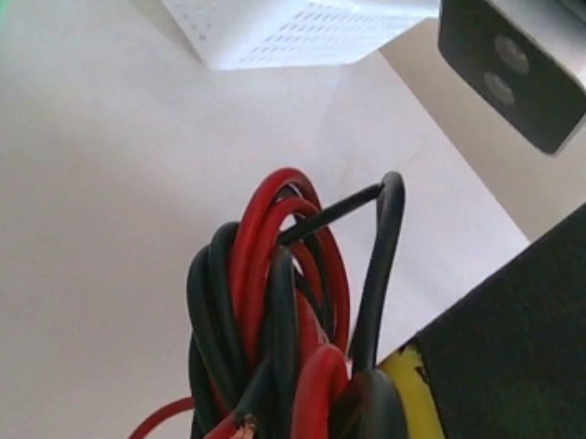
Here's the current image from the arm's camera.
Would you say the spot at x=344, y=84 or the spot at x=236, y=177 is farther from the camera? the spot at x=344, y=84
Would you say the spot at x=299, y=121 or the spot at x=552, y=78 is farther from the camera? the spot at x=299, y=121
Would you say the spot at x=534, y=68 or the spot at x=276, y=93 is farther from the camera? the spot at x=276, y=93
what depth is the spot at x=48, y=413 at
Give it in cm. approx. 25.4cm
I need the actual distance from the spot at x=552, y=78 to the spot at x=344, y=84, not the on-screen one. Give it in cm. approx. 45.3cm
